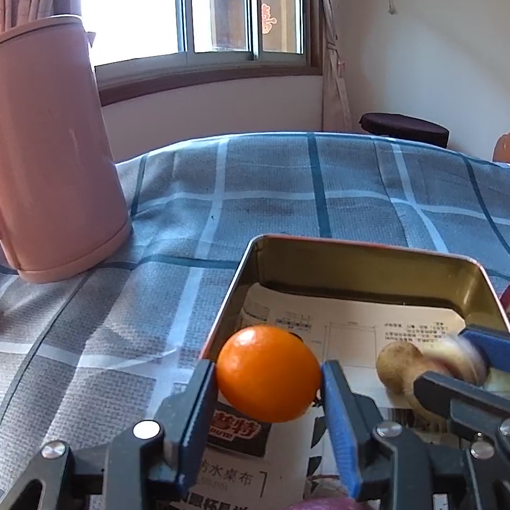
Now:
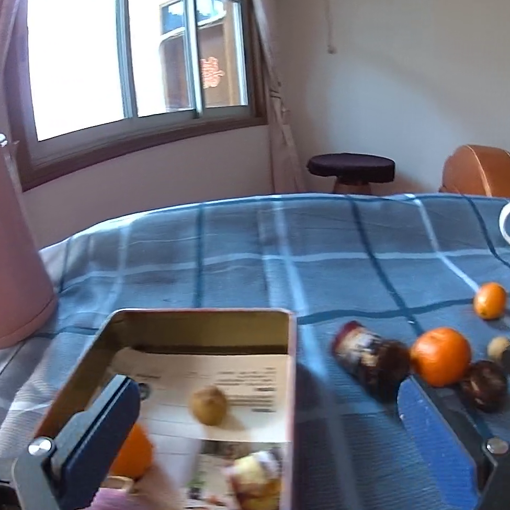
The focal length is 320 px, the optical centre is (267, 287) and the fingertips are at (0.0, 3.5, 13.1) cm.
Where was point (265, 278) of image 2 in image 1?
[399, 222]
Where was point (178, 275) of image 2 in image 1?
[296, 206]
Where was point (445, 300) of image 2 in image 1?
out of view
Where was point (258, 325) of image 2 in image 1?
[428, 272]
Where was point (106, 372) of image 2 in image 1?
[240, 315]
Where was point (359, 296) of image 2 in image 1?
[490, 257]
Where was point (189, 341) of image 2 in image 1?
[343, 283]
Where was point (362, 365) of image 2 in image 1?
out of view
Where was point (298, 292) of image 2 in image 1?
[439, 242]
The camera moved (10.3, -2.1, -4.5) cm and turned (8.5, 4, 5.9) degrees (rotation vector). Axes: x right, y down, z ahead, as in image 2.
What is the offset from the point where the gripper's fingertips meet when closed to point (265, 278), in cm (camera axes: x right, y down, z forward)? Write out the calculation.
In image 1: (399, 222)
Lens distortion: too large to triangulate
Depth ≈ 34.3 cm
Right of the camera = (x − centre x) × depth / focal length = (265 − 267) × 34.3 / 320 = -0.2 cm
Down from the camera = (y − centre y) × depth / focal length = (278 − 287) × 34.3 / 320 = -1.0 cm
Offset = (right, down, depth) − fingertips = (-0.2, -1.0, 34.3) − (0.0, 3.5, 13.1) = (-0.2, -4.5, 21.2) cm
If I closed now, would that point be between the fingertips? no
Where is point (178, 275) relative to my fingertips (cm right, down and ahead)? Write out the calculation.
In image 1: (296, 206)
Lens distortion: small
With the camera's turn undone = (296, 206) rotated by (-8.5, -4, -5.9) degrees = (267, 254)
Shift in x = 267 − 178 = 89 px
Pixels from centre = 267 − 267 = 0 px
Depth = (focal length × move right − pixels from centre × move ahead) / shift = (320 × 10.3 − 0 × (-4.5)) / 89 = (3296 − 0) / 89 = 3296 / 89 = 37.0 cm
Right of the camera ≈ -10.6 cm
Down from the camera ≈ -1.5 cm
Offset = (right, down, depth) − fingertips = (-10.6, -1.5, 37.0) − (0.0, 3.5, 13.1) = (-10.6, -5.0, 23.9) cm
If I closed now, would that point be between the fingertips? no
